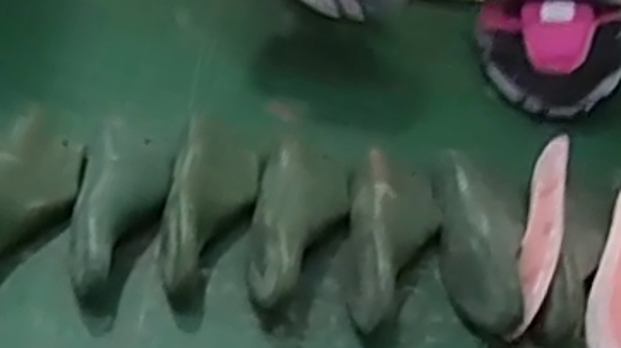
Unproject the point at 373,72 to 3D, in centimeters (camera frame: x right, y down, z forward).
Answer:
(6.8, -11.1, 109.2)

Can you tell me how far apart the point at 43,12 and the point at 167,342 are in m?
0.469

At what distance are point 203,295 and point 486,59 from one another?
43.3cm

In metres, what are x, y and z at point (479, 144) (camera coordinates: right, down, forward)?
(0.172, -0.030, 1.025)

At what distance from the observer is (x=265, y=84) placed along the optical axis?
3.495 ft

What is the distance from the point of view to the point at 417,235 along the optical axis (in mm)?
929

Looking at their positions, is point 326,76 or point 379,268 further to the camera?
point 326,76

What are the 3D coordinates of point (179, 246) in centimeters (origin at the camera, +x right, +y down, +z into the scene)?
(-11.3, 6.2, 84.5)

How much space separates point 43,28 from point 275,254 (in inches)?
18.06

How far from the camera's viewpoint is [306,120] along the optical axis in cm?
103.6

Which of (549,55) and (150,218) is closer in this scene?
(150,218)

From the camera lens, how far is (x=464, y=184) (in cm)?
94.4

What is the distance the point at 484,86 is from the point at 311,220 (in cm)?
30.8

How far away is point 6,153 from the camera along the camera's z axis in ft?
2.928

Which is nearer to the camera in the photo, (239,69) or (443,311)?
(443,311)

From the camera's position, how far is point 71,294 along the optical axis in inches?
34.13

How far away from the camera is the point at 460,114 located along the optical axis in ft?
3.472

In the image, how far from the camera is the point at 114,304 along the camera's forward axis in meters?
0.868

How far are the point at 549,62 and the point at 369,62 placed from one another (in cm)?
19.2

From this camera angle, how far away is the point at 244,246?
35.55 inches

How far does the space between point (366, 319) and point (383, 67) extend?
35.1cm
